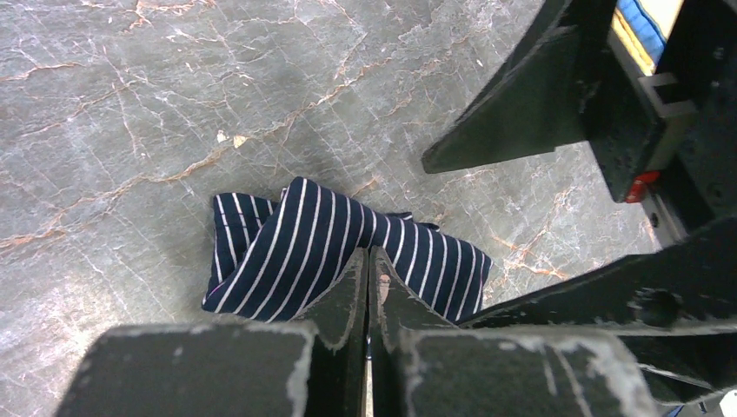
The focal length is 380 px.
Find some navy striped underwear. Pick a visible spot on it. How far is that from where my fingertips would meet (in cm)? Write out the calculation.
Where the fingertips would meet: at (369, 256), depth ~ 14.9 cm
Navy striped underwear: at (288, 241), depth ~ 14.1 cm
Forward = object depth - fingertip depth = 14.1 - 14.9 = -0.8 cm
Right of the fingertips ~ -3.0 cm
Down from the fingertips ~ -0.7 cm
Distance = sqrt(forward**2 + right**2 + down**2) = sqrt((-0.8)**2 + (-3.0)**2 + (-0.7)**2) = 3.2 cm
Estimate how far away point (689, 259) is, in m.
0.08
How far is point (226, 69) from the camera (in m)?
0.17
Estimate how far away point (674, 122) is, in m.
0.12
